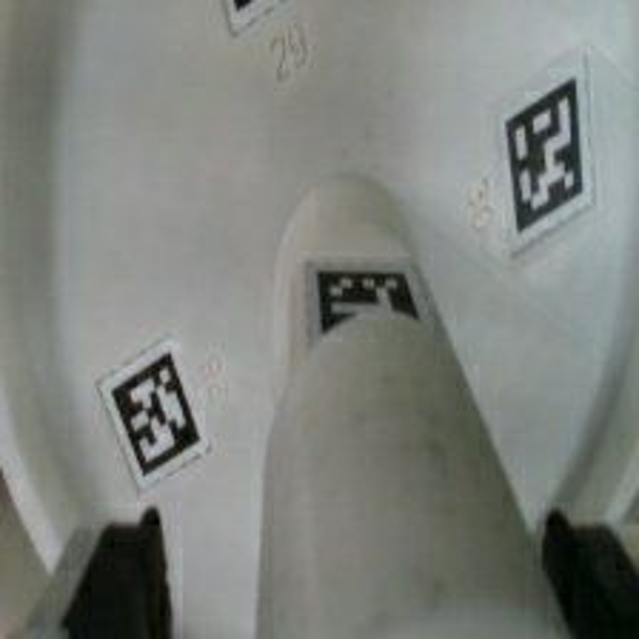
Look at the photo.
Q1. Depth to pixel column 35, row 129, please. Answer in a sentence.
A1. The depth of pixel column 35, row 129 is 4.6 inches.

Q2. please estimate depth for pixel column 18, row 275
Answer in a sentence.
A2. The estimated depth of pixel column 18, row 275 from the camera is 4.9 inches.

Q3. What's the depth to pixel column 49, row 497? Answer in a sentence.
A3. Seen from the camera, pixel column 49, row 497 lies at a depth of 5.3 inches.

